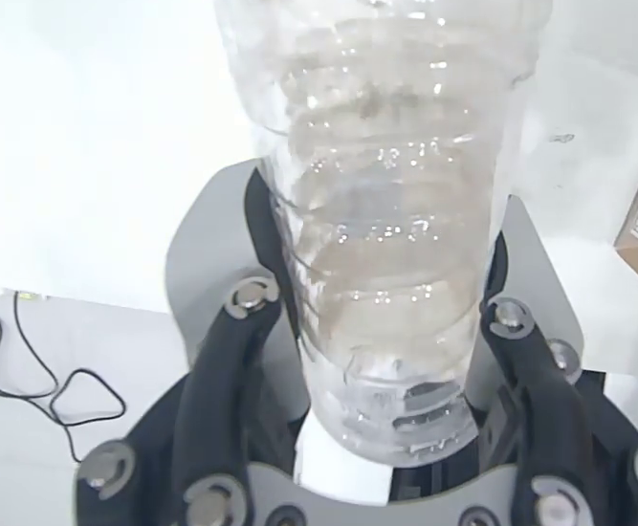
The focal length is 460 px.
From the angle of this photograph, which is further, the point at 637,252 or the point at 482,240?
the point at 637,252

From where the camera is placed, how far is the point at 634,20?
0.609ft

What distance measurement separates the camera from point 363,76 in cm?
6.9

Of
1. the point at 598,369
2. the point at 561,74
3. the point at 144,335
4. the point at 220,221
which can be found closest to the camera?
the point at 220,221

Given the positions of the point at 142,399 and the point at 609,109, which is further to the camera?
the point at 142,399

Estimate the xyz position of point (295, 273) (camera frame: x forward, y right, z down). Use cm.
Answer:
(10.1, -0.5, 0.2)

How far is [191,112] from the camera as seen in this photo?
9.11 inches

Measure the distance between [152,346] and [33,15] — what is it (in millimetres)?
970

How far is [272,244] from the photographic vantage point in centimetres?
10.4

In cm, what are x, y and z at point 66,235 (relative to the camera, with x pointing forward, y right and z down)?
(27.4, -14.1, -1.6)

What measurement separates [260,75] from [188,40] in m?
0.167

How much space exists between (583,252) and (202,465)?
252 mm

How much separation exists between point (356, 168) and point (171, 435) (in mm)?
52

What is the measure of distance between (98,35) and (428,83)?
207 mm

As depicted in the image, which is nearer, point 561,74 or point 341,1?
point 341,1

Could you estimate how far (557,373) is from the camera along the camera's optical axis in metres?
0.074

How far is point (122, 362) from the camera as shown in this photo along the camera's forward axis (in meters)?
1.132

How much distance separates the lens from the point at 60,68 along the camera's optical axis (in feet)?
0.742

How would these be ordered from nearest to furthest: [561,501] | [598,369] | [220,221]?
[561,501], [220,221], [598,369]

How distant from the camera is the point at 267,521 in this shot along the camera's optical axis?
6.1 centimetres

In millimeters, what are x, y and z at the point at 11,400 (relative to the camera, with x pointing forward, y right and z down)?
(1195, -724, 322)

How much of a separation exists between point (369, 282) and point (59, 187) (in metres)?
0.229

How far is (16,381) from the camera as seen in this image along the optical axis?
3.827ft
